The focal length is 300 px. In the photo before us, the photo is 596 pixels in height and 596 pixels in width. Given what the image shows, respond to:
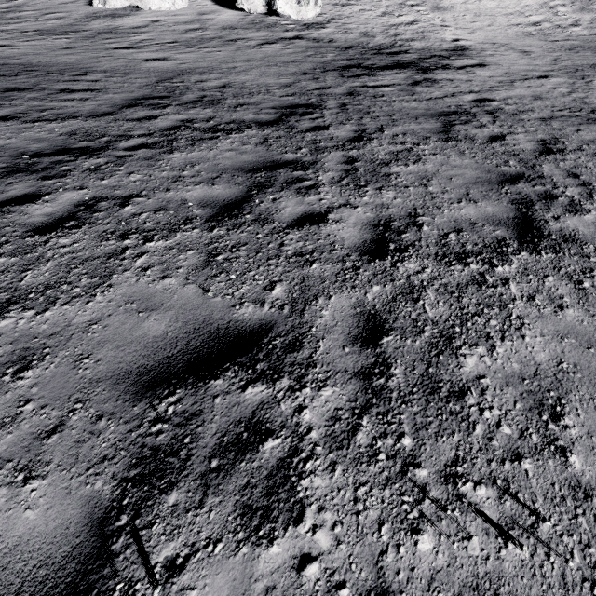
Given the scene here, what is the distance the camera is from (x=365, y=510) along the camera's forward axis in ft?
5.84

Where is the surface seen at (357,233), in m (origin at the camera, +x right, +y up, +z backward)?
(0.77, 0.85, -3.89)

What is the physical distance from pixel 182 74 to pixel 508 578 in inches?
554

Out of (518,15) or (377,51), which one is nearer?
(377,51)

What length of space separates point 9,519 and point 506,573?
279 cm

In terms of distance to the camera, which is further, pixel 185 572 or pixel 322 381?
pixel 322 381

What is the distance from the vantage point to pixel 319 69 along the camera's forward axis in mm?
11828

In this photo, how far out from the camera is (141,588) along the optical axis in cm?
153

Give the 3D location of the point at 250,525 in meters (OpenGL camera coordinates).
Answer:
(-0.28, -1.31, -1.72)

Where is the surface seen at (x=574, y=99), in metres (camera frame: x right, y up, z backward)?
(9.03, 6.50, -9.74)

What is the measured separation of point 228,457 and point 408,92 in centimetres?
1183

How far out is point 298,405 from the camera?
2219 millimetres

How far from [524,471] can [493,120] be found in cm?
910

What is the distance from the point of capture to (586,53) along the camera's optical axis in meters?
16.9

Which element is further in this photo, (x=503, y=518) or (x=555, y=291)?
(x=555, y=291)

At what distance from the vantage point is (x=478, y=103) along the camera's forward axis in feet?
29.8

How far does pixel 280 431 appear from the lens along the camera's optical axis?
2.09 meters

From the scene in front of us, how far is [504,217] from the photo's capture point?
14.2 feet

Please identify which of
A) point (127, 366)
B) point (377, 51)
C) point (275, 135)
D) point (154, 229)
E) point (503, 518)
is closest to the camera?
point (503, 518)

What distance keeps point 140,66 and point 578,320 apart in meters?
14.9

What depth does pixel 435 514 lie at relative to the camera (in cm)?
178

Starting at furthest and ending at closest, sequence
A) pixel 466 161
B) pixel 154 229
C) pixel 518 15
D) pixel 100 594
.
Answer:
pixel 518 15 → pixel 466 161 → pixel 154 229 → pixel 100 594

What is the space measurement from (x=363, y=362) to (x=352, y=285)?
0.96 m
